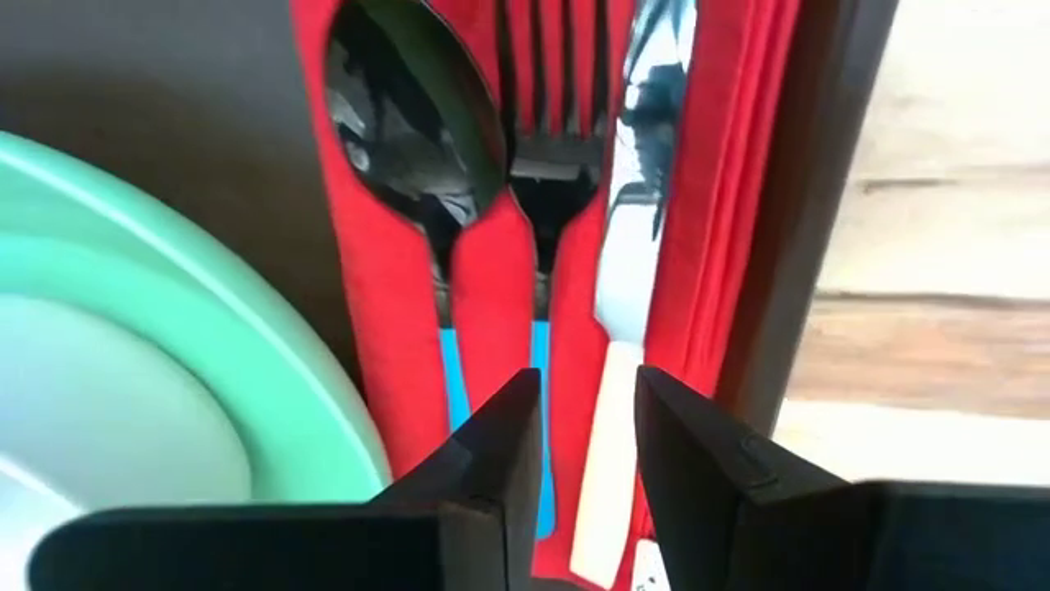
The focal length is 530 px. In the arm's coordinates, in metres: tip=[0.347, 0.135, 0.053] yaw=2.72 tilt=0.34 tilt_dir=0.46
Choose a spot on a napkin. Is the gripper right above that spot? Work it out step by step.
Napkin: at (478, 330)
Going straight down, the gripper lands at: (615, 266)
Gap right in the image ≈ -0.039 m
Gap up in the image ≈ -0.025 m
Image right, in the arm's axes = (cos(yaw), sin(yaw)) = (cos(2.72), sin(2.72)) = (-0.912, 0.409)
Image up, in the arm's axes = (-sin(yaw), cos(yaw)) = (-0.409, -0.912)
Move = gap right · image right + gap up · image up = -0.039 · (-0.912, 0.409) + (-0.025) · (-0.409, -0.912) = (0.046, 0.007) m
Target = tip + move = (0.347, 0.135) + (0.046, 0.007) = (0.393, 0.142) m
Distance to move = √(0.046² + 0.007²) = 0.047 m
Lined up (within 0.02 m)? 0.047 ≥ 0.02, so no
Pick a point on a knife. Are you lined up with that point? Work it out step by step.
Knife: at (632, 232)
Going straight down, the gripper lands at: (615, 266)
Gap right in the image ≈ 0.004 m
Gap up in the image ≈ 0.011 m
Image right, in the arm's axes = (cos(yaw), sin(yaw)) = (cos(2.72), sin(2.72)) = (-0.912, 0.409)
Image up, in the arm's axes = (-sin(yaw), cos(yaw)) = (-0.409, -0.912)
Move = gap right · image right + gap up · image up = 0.004 · (-0.912, 0.409) + 0.011 · (-0.409, -0.912) = (-0.008, -0.008) m
Target = tip + move = (0.347, 0.135) + (-0.008, -0.008) = (0.339, 0.127) m
Distance to move = √((-0.008)² + (-0.008)²) = 0.011 m
Lined up (within 0.02 m)? 0.011 < 0.02, so yes
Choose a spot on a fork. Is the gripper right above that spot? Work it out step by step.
Fork: at (558, 99)
Going straight down, the gripper lands at: (615, 266)
Gap right in the image ≈ -0.017 m
Gap up in the image ≈ 0.044 m
Image right, in the arm's axes = (cos(yaw), sin(yaw)) = (cos(2.72), sin(2.72)) = (-0.912, 0.409)
Image up, in the arm's axes = (-sin(yaw), cos(yaw)) = (-0.409, -0.912)
Move = gap right · image right + gap up · image up = -0.017 · (-0.912, 0.409) + 0.044 · (-0.409, -0.912) = (-0.002, -0.047) m
Target = tip + move = (0.347, 0.135) + (-0.002, -0.047) = (0.345, 0.088) m
Distance to move = √((-0.002)² + (-0.047)²) = 0.047 m
Lined up (within 0.02 m)? 0.047 ≥ 0.02, so no
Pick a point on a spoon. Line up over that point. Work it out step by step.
Spoon: at (402, 115)
Going straight down, the gripper lands at: (615, 266)
Gap right in the image ≈ -0.055 m
Gap up in the image ≈ 0.039 m
Image right, in the arm's axes = (cos(yaw), sin(yaw)) = (cos(2.72), sin(2.72)) = (-0.912, 0.409)
Image up, in the arm's axes = (-sin(yaw), cos(yaw)) = (-0.409, -0.912)
Move = gap right · image right + gap up · image up = -0.055 · (-0.912, 0.409) + 0.039 · (-0.409, -0.912) = (0.034, -0.058) m
Target = tip + move = (0.347, 0.135) + (0.034, -0.058) = (0.381, 0.077) m
Distance to move = √(0.034² + (-0.058)²) = 0.067 m
Lined up before moving (within 0.02 m)? 0.067 ≥ 0.02, so no
